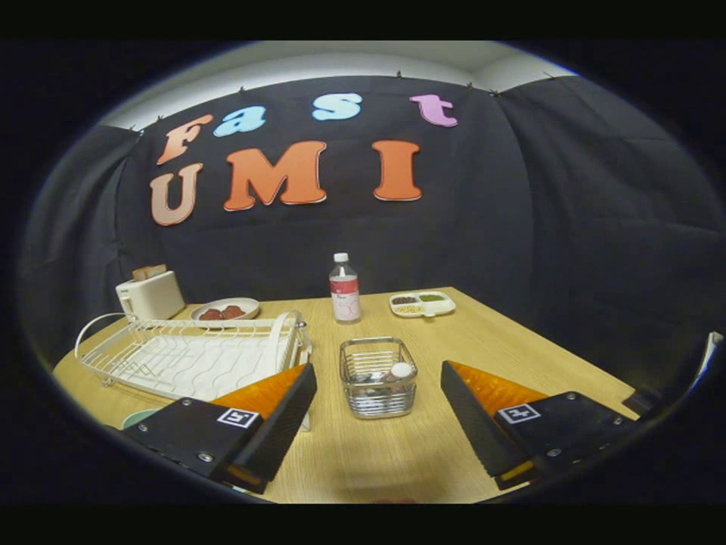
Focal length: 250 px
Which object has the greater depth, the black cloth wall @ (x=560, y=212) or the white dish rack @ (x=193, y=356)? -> black cloth wall
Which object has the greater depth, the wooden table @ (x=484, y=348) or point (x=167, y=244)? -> point (x=167, y=244)
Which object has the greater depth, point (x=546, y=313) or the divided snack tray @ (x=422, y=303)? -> point (x=546, y=313)
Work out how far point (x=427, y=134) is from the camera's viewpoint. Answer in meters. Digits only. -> 0.705
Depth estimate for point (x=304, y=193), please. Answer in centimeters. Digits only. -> 70.4
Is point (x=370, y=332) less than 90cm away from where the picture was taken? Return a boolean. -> True
